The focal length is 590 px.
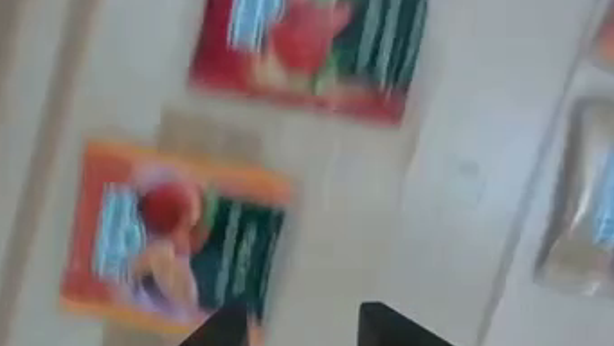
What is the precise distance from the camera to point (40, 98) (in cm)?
20.8

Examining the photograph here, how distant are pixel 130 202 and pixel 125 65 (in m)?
0.049

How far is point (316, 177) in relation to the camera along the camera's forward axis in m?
0.210

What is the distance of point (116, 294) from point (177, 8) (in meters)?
0.106

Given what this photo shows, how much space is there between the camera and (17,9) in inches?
8.20

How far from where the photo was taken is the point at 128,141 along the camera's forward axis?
0.209 meters

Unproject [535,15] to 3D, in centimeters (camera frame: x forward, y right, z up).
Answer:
(21.2, 7.7, 5.3)

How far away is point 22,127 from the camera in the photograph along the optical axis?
0.208 m

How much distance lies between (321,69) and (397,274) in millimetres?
77

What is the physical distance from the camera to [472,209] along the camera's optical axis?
0.693 feet

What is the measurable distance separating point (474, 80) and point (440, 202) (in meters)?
0.044

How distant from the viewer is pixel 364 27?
0.208m

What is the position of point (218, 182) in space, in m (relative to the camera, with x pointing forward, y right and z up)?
(0.209, -0.032, -0.004)

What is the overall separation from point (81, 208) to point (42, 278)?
31 mm

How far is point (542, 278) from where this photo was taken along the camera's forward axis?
0.691 ft

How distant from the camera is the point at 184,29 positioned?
0.209 metres

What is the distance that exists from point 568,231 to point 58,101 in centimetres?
18.6

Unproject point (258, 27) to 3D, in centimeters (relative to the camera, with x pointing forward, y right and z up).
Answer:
(20.7, -1.7, 5.0)
